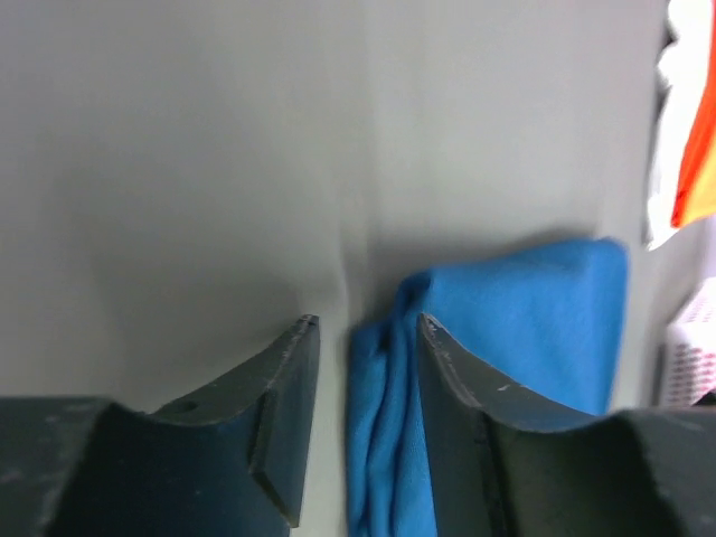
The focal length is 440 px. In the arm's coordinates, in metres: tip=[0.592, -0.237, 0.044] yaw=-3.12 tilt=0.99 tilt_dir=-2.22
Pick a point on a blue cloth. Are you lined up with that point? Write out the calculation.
Blue cloth: pixel (538, 312)
Going straight down, the gripper lands at: (337, 316)
Gap right in the image ≈ 0.103 m
Gap up in the image ≈ -0.013 m
Image right, in the arm's axes = (cos(yaw), sin(yaw)) = (cos(-3.12), sin(-3.12)) = (-1.000, -0.022)
Image up, in the arm's axes = (-sin(yaw), cos(yaw)) = (0.022, -1.000)
Move = gap right × image right + gap up × image up = 0.103 × (-1.000, -0.022) + (-0.013) × (0.022, -1.000) = (-0.103, 0.011) m
Target = tip + move = (0.592, -0.237) + (-0.103, 0.011) = (0.489, -0.226) m
Length of the move = √((-0.103)² + 0.011²) = 0.104 m
Lined up (within 0.02 m)? 0.104 ≥ 0.02, so no
